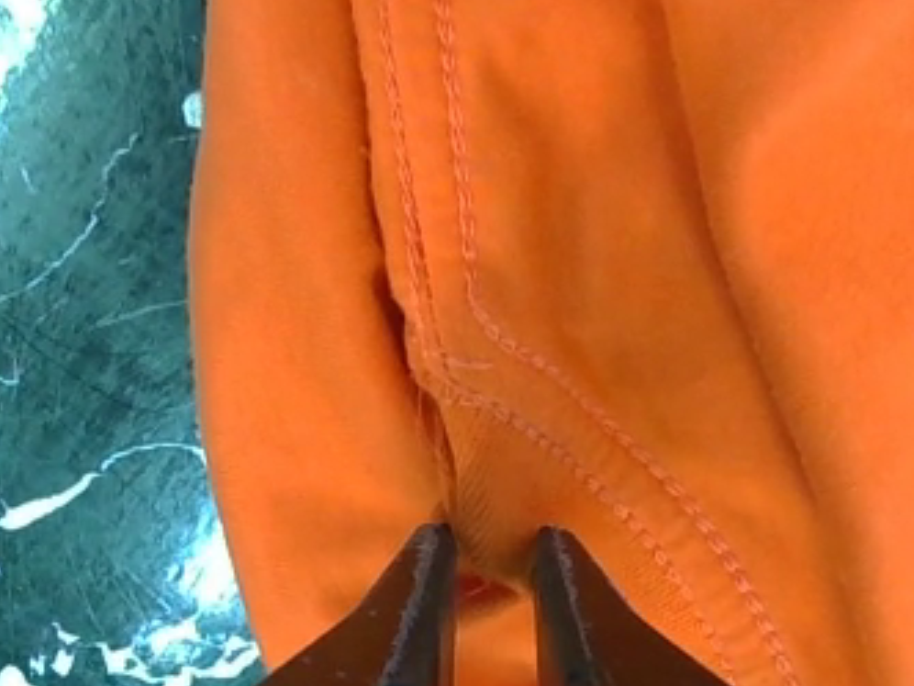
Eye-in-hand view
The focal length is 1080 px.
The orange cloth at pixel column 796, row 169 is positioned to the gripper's right.
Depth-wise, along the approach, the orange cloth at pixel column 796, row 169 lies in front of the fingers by 0.030m.
